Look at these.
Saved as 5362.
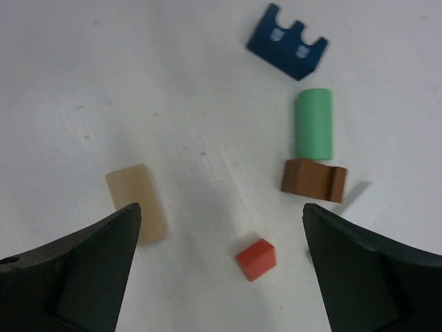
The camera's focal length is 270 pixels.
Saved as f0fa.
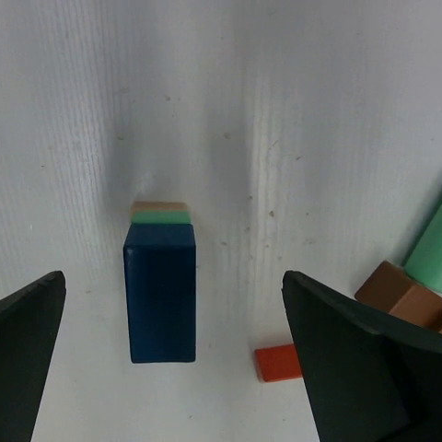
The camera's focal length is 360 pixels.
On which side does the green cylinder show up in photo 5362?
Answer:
right
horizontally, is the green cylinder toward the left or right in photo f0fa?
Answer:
right
